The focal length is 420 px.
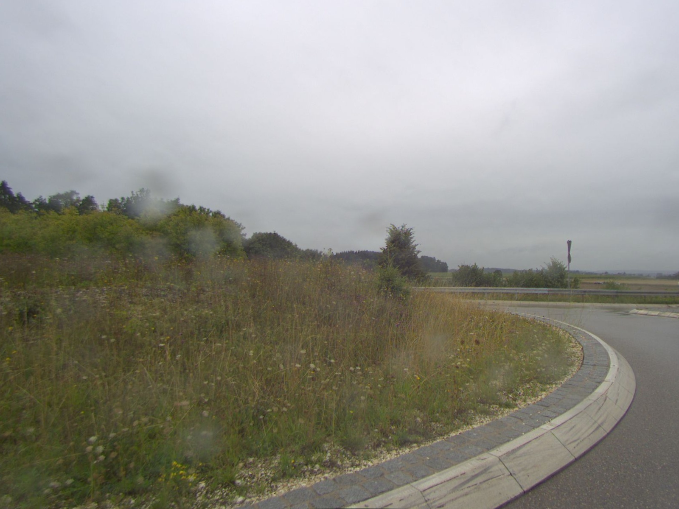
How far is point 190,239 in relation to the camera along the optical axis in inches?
450

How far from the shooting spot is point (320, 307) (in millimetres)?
7178

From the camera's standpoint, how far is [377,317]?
7590 millimetres

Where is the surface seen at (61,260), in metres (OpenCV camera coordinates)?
(-5.51, 0.12, 8.60)

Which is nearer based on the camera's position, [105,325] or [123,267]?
[105,325]

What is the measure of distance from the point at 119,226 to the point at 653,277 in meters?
20.7

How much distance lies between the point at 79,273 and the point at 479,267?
98.8 ft

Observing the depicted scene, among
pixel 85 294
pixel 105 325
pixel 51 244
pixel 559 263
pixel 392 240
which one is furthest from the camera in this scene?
pixel 392 240

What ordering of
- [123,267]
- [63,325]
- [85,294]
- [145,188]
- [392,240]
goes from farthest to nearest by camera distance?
[145,188], [392,240], [123,267], [85,294], [63,325]

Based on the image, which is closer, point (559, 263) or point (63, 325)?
point (63, 325)

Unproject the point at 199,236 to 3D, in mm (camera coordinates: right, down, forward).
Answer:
(-3880, -471, 11832)

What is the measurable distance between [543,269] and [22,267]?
31125 millimetres

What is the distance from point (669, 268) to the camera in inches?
694

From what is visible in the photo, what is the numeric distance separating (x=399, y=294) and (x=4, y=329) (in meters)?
7.53

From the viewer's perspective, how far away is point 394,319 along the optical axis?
7291 mm

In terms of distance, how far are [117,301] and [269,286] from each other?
8.11 feet

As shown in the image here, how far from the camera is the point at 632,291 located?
29476 mm

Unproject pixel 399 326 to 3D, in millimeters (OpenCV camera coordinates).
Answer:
(1031, 1177, 7079)

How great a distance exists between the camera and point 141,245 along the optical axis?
10.8 metres

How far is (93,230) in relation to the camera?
37.2 ft

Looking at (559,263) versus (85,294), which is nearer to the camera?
(85,294)

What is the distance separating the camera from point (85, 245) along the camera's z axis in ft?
34.6

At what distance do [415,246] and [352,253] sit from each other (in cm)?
2597
